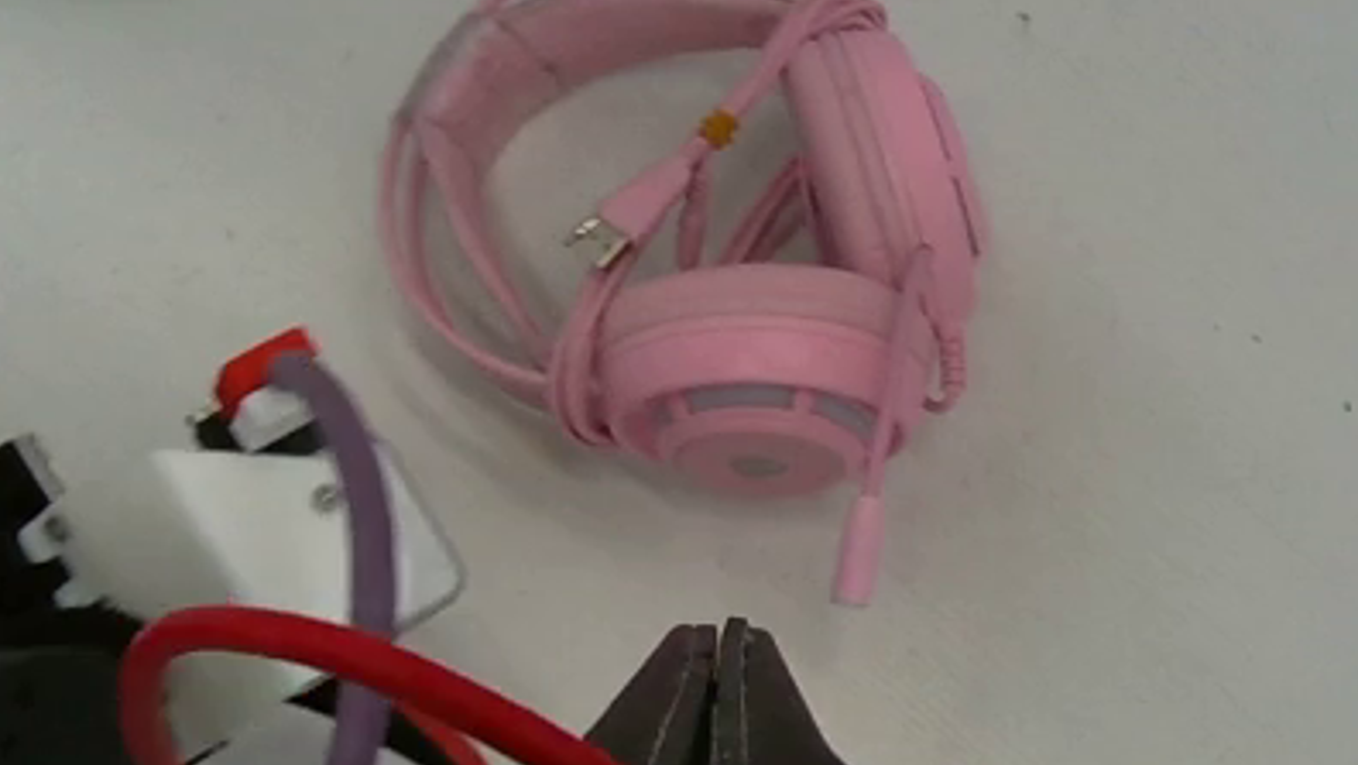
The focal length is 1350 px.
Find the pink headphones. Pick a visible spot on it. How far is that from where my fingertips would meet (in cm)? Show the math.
Where the fingertips would meet: pixel (718, 650), depth ~ 14.9 cm
Pink headphones: pixel (756, 375), depth ~ 38.2 cm
Ahead = object depth - fingertip depth = 38.2 - 14.9 = 23.3 cm
Right of the fingertips ~ 0.1 cm
Down from the fingertips ~ -5.2 cm
Straight-line distance = sqrt(ahead**2 + right**2 + down**2) = sqrt(23.3**2 + 0.1**2 + (-5.2)**2) = 23.9 cm
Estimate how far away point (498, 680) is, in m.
0.460
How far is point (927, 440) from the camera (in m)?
0.484
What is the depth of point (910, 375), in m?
0.407
